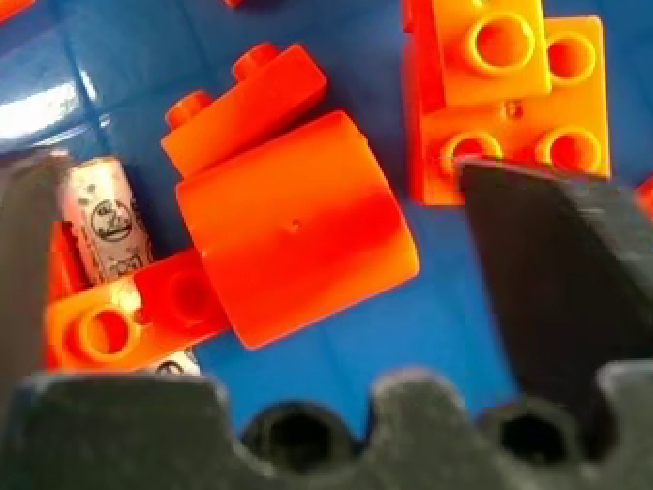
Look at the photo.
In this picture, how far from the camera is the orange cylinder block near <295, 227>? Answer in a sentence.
From the viewpoint of this photo, the orange cylinder block near <295, 227> is 11.2 centimeters away.
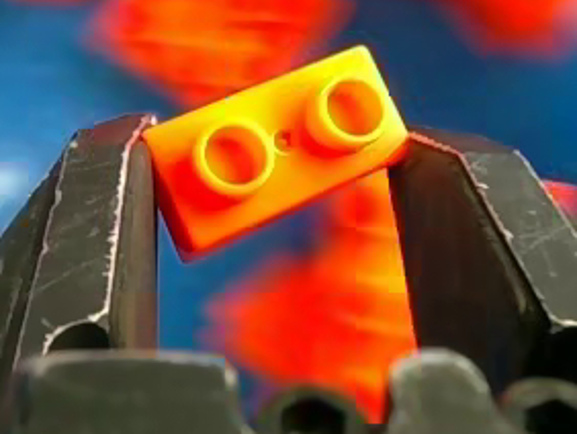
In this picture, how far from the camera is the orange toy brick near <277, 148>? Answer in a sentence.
From the viewpoint of this photo, the orange toy brick near <277, 148> is 10.0 centimeters away.
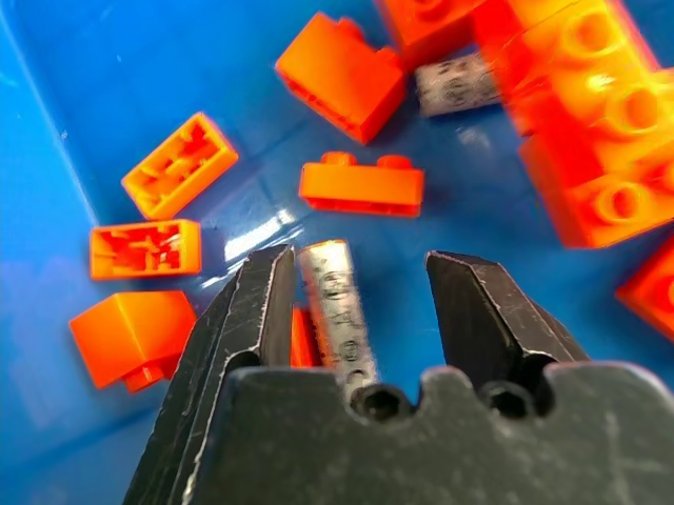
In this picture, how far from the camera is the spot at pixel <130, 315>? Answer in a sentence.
From the viewpoint of this photo, the spot at pixel <130, 315> is 9.7 centimeters away.
